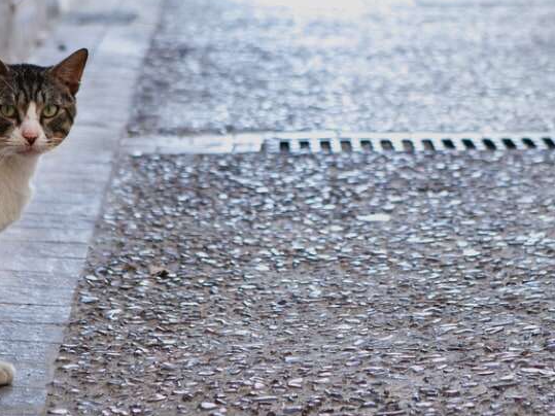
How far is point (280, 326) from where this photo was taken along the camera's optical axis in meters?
3.32

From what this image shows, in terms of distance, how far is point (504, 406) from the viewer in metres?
2.84

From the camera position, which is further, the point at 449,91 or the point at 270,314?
the point at 449,91

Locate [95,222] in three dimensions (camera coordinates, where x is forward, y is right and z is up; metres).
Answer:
(4.15, -0.53, -0.04)

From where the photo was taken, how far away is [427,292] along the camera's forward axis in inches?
141

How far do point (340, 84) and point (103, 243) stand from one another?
257 centimetres

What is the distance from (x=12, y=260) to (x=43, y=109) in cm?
87

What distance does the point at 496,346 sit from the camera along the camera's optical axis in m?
3.20

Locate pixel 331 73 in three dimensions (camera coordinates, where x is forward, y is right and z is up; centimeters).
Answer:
(661, 24, 61)

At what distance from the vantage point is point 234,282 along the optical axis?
12.0 feet

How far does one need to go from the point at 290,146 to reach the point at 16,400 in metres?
2.42

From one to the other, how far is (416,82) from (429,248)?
2.49 meters

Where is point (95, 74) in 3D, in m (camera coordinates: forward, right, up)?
(6.42, -0.82, 0.60)

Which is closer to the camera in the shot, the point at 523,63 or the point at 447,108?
the point at 447,108

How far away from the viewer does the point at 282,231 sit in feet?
13.5

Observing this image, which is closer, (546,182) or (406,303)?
(406,303)

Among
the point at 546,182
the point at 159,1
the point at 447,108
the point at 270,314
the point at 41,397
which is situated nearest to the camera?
the point at 41,397

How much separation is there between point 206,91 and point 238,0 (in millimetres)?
3015

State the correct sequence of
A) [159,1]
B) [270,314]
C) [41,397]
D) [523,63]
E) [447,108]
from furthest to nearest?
[159,1] → [523,63] → [447,108] → [270,314] → [41,397]

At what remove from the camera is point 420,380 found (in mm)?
2985

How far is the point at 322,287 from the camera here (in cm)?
362

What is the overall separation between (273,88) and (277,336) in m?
3.10

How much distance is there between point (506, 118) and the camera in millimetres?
5609
